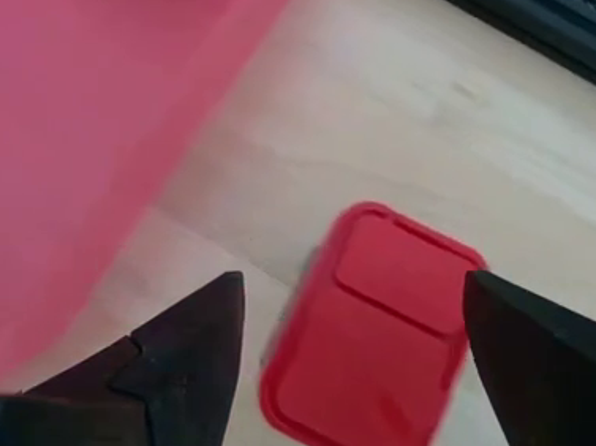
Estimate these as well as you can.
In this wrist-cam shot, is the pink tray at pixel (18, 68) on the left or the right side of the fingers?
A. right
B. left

B. left

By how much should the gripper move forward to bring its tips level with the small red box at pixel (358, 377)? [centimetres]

1.0 centimetres.

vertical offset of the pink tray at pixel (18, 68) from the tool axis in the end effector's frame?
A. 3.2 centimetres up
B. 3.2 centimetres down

A. 3.2 centimetres up

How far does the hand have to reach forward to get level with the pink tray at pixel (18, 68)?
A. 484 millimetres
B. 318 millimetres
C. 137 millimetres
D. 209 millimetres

C. 137 millimetres

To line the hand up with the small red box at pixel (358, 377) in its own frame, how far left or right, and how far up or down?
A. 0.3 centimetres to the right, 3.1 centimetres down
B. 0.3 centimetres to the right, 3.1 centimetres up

A. 0.3 centimetres to the right, 3.1 centimetres down

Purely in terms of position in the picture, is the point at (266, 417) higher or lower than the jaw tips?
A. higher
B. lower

B. lower

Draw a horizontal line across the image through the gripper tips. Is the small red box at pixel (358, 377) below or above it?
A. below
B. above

A. below

